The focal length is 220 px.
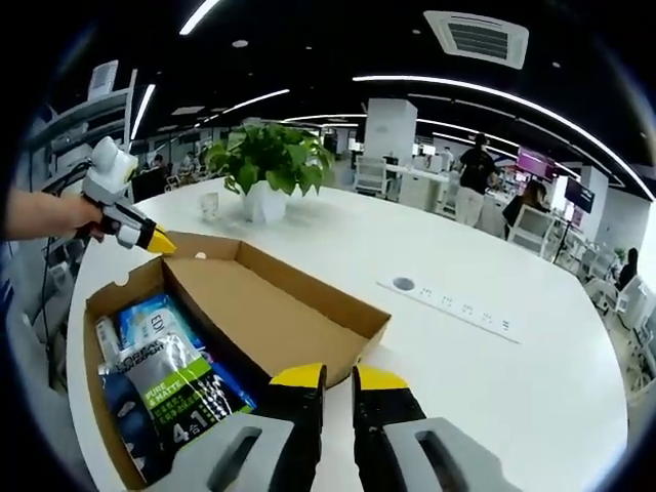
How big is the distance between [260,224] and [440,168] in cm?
518.0

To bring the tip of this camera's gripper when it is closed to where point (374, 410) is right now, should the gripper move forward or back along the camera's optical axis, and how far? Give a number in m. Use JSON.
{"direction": "back", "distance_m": 0.064}

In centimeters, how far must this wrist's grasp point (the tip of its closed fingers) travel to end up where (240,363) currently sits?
9.7

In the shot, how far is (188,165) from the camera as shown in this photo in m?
4.165

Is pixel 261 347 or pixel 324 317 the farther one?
pixel 324 317

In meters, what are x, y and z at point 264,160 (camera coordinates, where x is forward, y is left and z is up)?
(0.481, 0.182, 0.260)

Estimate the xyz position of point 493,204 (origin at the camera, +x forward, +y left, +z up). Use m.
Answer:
(2.154, -1.971, 0.748)

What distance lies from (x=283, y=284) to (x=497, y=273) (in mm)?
515

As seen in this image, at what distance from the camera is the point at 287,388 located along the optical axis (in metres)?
0.077

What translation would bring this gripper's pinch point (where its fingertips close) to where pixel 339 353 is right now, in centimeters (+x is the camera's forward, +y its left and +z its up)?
(7.4, 0.9, -3.3)

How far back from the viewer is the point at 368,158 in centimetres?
293.1

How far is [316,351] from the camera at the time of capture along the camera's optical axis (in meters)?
0.189

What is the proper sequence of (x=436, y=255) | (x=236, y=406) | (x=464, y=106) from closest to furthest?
1. (x=236, y=406)
2. (x=436, y=255)
3. (x=464, y=106)

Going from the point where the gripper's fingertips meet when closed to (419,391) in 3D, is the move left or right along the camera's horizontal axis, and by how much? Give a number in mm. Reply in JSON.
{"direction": "right", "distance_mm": 82}

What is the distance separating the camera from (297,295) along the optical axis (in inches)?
11.84

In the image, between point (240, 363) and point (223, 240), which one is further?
point (223, 240)

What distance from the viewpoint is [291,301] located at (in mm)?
291

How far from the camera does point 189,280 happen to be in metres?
0.214

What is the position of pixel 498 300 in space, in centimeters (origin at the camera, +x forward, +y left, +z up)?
(35.1, -33.0, -7.6)

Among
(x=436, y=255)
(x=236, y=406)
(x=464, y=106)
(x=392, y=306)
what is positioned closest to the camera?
(x=236, y=406)

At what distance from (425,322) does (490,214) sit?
2730 mm

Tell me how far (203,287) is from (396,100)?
565.1 cm

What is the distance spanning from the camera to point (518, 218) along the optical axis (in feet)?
5.347

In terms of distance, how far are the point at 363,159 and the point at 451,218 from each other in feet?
5.047

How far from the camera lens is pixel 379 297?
0.350 meters

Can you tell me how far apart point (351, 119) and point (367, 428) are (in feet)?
20.874

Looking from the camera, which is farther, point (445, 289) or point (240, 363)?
point (445, 289)
